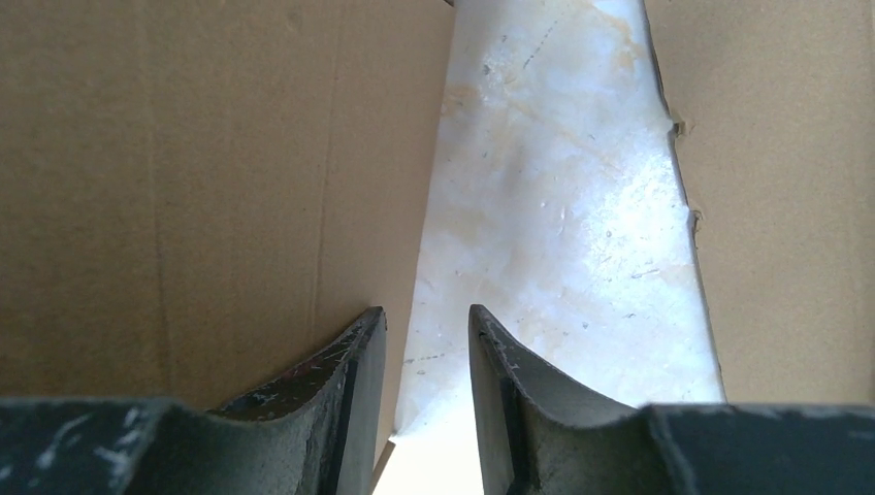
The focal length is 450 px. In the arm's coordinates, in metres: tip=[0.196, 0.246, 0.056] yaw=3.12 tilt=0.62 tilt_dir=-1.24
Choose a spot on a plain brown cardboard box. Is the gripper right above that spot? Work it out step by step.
Plain brown cardboard box: pixel (764, 61)
Where the gripper would land: (452, 269)
Offset right in the picture ≈ 0.100 m
Offset up in the picture ≈ 0.081 m
Picture right, in the arm's axes = (cos(yaw), sin(yaw)) = (cos(3.12), sin(3.12)) = (-1.000, 0.022)
Picture up, in the arm's axes = (-sin(yaw), cos(yaw)) = (-0.022, -1.000)
Move = offset right × picture right + offset up × picture up = 0.100 × (-1.000, 0.022) + 0.081 × (-0.022, -1.000) = (-0.102, -0.079) m
Target = tip + move = (0.196, 0.246) + (-0.102, -0.079) = (0.094, 0.167) m
Length of the move = √((-0.102)² + (-0.079)²) = 0.129 m
Lined up (within 0.02 m)? 0.129 ≥ 0.02, so no
